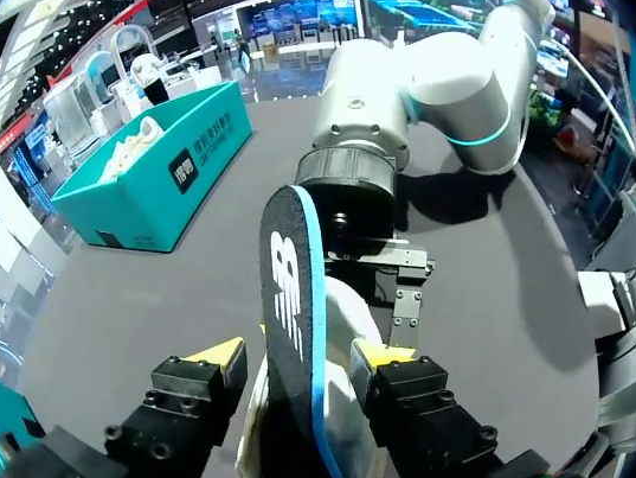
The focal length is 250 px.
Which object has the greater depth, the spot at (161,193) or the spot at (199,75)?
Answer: The spot at (199,75) is deeper.
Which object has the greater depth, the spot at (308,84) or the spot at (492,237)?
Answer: The spot at (308,84) is deeper.
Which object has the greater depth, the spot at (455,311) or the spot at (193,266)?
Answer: The spot at (193,266) is deeper.
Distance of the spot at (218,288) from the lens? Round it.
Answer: About 0.28 metres from the camera.
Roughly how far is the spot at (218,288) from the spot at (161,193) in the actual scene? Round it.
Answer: Estimated: 0.16 metres.
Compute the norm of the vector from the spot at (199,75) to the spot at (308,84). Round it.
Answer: ~2.15 metres
